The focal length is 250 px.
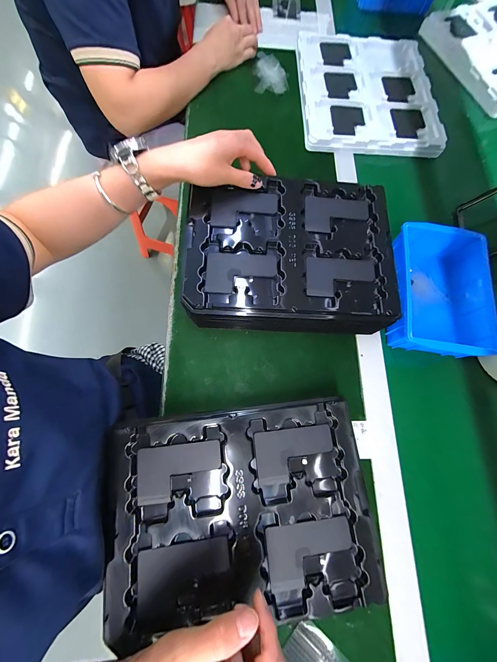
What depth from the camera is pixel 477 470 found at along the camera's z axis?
428 mm

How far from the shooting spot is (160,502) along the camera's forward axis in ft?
0.932

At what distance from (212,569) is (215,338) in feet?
0.898

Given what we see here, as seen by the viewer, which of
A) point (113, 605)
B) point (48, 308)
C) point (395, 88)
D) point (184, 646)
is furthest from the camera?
point (48, 308)

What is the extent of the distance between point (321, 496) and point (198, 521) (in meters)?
0.141

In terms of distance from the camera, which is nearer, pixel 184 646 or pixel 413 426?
pixel 184 646

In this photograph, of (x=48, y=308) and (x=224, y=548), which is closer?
(x=224, y=548)

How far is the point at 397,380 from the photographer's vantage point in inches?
21.20

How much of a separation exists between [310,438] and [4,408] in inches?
11.62

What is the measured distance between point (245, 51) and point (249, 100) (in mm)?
115

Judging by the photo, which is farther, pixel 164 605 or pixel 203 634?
pixel 164 605

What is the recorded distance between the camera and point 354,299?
0.343 meters

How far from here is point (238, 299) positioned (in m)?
0.327

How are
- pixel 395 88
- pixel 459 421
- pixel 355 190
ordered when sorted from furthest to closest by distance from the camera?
1. pixel 395 88
2. pixel 459 421
3. pixel 355 190

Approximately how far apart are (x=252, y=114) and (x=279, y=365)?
53.2cm

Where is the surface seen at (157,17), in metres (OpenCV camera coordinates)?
(-0.203, -0.699, 0.564)

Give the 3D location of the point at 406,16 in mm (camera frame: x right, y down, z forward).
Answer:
(416, -829, 665)

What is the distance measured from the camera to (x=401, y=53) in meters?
0.584

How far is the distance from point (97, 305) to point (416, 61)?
4.243 feet

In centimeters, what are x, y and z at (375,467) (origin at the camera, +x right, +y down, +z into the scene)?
(17.9, 19.2, 35.4)

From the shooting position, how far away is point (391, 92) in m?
0.545

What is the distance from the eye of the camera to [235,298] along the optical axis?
32.8 centimetres

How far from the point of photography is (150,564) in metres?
0.270
